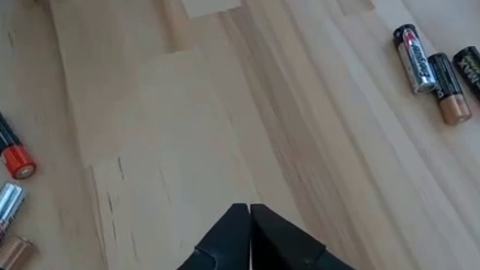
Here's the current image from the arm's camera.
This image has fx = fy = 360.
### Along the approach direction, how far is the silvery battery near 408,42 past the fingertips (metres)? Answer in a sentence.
In the gripper's forward direction, the gap from the tips to the silvery battery near 408,42 measures 0.157 metres.

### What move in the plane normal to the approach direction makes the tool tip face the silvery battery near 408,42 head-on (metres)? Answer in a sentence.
To aim the arm at the silvery battery near 408,42, jog it 0.122 metres right and 0.045 metres up.

